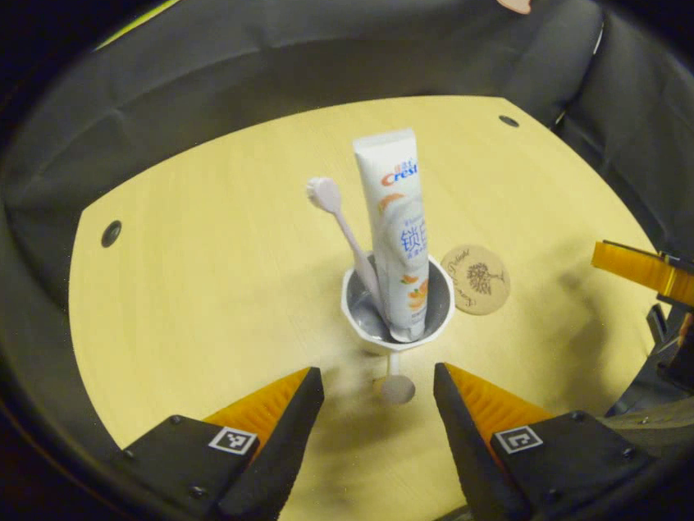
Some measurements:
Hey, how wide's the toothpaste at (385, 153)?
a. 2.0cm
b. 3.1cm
b
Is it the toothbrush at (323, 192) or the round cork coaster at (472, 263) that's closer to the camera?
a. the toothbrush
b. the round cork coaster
a
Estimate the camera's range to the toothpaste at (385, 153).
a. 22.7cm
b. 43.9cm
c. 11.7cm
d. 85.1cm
c
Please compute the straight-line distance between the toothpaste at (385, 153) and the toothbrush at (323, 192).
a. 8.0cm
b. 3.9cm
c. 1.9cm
b
